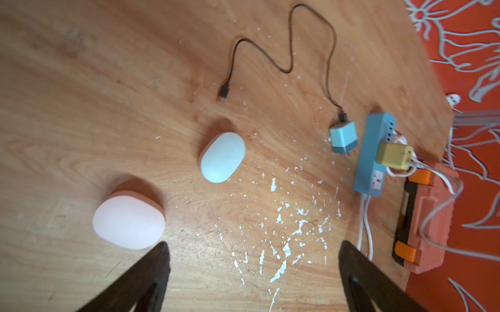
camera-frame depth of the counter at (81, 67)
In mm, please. 156 mm
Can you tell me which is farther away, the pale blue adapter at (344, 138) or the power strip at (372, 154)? The power strip
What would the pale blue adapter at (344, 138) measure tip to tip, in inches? 2.9 in
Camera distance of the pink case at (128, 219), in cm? 16.3 cm
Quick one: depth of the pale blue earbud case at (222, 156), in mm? 197 mm
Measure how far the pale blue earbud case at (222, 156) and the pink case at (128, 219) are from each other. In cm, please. 10.3 cm
